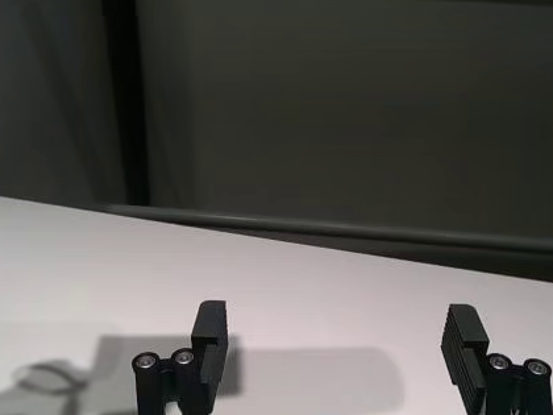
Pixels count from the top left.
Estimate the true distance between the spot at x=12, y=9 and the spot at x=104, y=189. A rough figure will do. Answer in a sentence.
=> The real-world distance between the spot at x=12, y=9 and the spot at x=104, y=189 is approximately 354 mm.
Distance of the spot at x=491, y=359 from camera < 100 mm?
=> Nope.
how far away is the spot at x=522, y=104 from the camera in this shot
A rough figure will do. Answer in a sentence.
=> The z-distance from the camera to the spot at x=522, y=104 is 853 mm.
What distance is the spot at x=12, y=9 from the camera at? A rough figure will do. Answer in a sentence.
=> The spot at x=12, y=9 sits 692 mm from the camera.
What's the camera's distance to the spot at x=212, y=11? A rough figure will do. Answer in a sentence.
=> Along the camera's viewing axis, the spot at x=212, y=11 is 874 mm out.
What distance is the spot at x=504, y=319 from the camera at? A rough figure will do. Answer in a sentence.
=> From where the picture was taken, the spot at x=504, y=319 is about 385 mm away.
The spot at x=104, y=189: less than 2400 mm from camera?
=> Yep.
